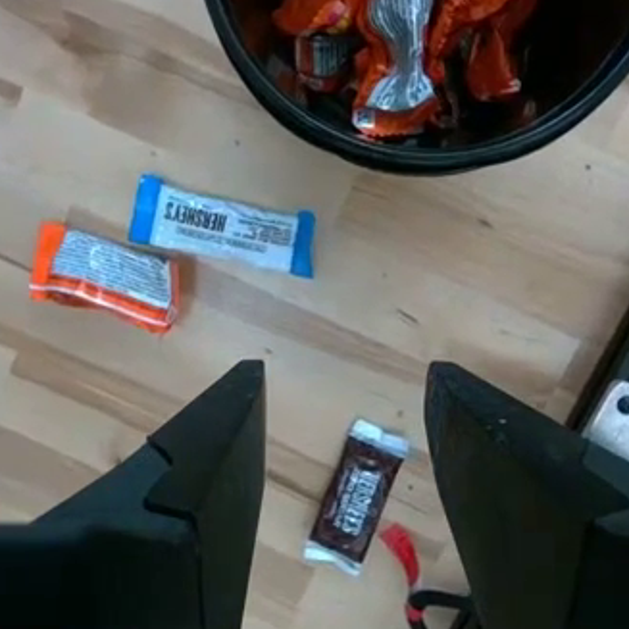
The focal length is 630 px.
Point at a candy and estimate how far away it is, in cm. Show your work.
Position in the image: (193, 224)
Edges: (135, 207), (311, 243)
Size in the image = sqrt((311 - 135)^2 + (243 - 207)^2) = 180 px
Real size: about 8.8 cm
Distance from the camera = focal length * real size / size in the image = 630 * 8.8 / 180 = 30.8 cm
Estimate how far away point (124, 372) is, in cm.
33.5
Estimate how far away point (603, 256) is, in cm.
30.9
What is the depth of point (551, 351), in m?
0.318
